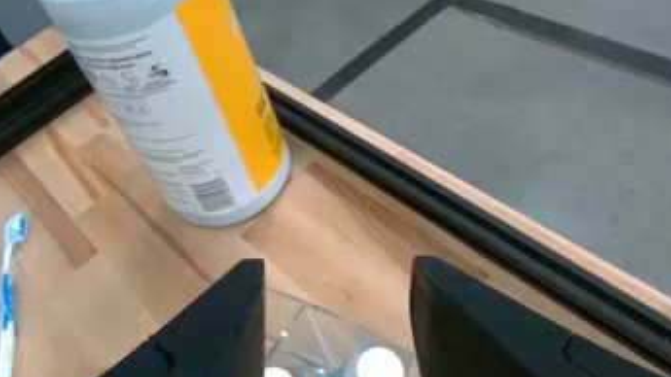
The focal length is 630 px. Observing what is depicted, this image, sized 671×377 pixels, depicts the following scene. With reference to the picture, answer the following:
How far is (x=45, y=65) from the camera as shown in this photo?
68.2 centimetres

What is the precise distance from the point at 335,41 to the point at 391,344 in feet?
5.746

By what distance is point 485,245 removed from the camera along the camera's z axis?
416 mm

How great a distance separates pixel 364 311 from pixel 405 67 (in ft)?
5.088

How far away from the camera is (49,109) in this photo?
0.637 meters

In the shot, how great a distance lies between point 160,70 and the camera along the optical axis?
36.5 centimetres

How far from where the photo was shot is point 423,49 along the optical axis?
1919 mm

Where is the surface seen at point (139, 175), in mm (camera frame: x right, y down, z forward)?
(-174, -11, 550)

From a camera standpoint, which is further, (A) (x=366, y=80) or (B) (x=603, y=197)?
(A) (x=366, y=80)

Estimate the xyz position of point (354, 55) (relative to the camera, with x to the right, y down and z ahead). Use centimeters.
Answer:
(5.7, -41.4, 197.9)

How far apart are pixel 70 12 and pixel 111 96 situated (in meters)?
0.059

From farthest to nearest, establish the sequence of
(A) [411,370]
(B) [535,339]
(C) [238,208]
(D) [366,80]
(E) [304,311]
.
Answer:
(D) [366,80], (C) [238,208], (E) [304,311], (A) [411,370], (B) [535,339]

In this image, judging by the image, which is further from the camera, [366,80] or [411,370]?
[366,80]

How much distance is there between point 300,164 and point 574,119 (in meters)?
1.276

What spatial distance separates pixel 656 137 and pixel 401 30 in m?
0.812

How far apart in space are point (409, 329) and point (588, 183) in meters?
1.216

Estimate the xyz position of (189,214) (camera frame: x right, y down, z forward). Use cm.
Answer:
(-10.8, 1.9, 46.3)

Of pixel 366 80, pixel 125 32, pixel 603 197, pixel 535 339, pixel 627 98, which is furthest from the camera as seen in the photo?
pixel 366 80

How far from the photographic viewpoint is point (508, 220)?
42.2 centimetres

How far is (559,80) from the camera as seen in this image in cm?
172.0

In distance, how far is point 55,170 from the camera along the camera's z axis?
58.3cm

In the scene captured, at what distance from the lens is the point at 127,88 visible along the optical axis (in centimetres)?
36.8

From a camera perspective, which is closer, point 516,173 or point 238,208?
point 238,208
